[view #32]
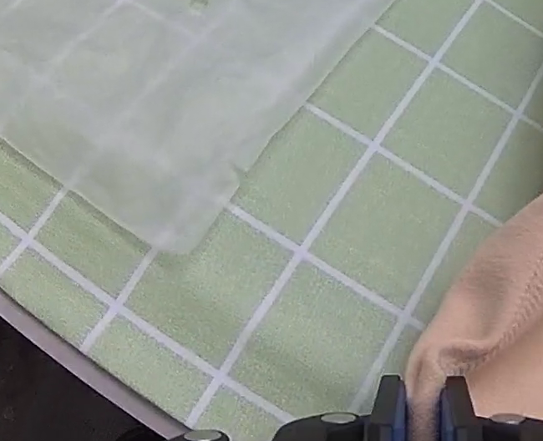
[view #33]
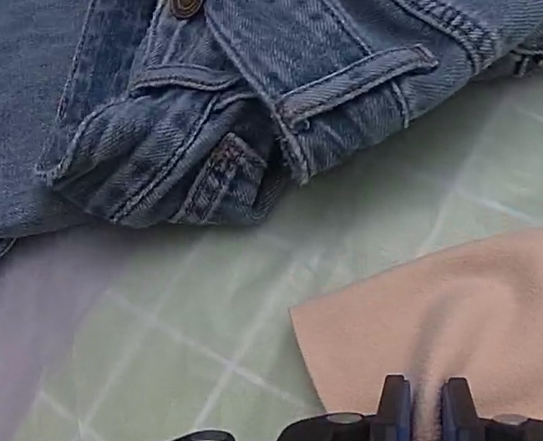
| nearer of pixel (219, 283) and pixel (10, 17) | pixel (219, 283) |
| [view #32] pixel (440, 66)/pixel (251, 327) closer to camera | pixel (251, 327) |
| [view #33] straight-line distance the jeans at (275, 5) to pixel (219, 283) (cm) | 10.4 |
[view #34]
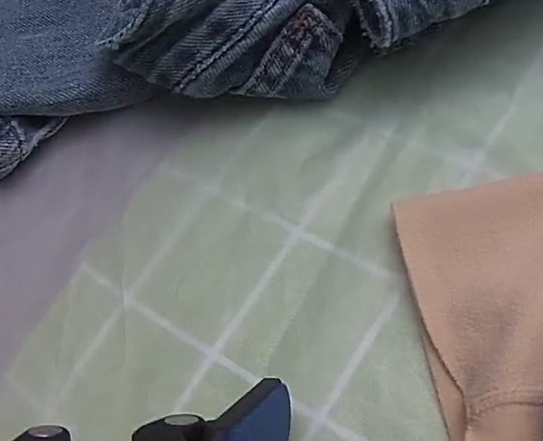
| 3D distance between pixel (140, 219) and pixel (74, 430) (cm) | 7.5 |
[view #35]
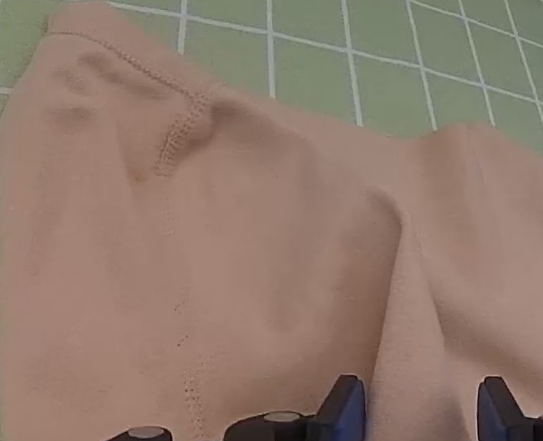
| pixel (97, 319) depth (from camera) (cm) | 17.1 |
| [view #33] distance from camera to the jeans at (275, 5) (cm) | 22.5 |
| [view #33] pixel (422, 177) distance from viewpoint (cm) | 22.5 |
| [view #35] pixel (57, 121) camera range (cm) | 18.5 |
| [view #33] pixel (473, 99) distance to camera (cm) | 23.8 |
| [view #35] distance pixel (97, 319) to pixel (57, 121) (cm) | 6.2 |
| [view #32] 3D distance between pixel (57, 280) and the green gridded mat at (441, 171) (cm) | 13.3 |
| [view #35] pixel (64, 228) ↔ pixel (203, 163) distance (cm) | 5.2 |
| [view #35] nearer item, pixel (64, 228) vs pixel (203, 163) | pixel (64, 228) |
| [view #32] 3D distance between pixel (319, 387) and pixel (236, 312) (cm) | 3.3 |
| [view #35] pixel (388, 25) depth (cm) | 28.6 |
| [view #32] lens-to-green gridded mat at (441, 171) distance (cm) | 21.0 |
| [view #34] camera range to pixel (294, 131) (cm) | 21.8 |
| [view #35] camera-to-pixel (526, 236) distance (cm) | 25.1 |
